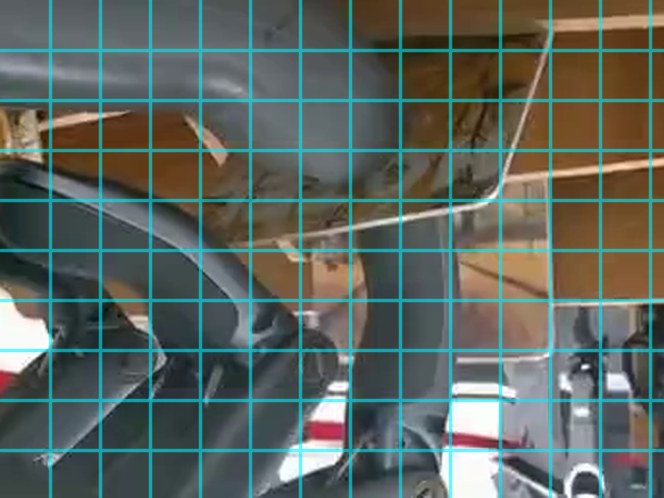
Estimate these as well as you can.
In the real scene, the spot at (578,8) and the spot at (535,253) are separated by 5.5 centimeters, point to point.
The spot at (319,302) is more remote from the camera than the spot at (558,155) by 4.6 centimeters.
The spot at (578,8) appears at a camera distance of 13.1 centimeters.
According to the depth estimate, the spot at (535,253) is 17.1 centimeters from the camera.
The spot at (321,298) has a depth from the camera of 19.4 centimeters.
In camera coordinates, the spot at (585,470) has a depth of 191.0 centimeters.
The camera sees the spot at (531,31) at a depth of 13.6 centimeters.
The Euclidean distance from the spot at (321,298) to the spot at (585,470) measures 189.0 centimeters.
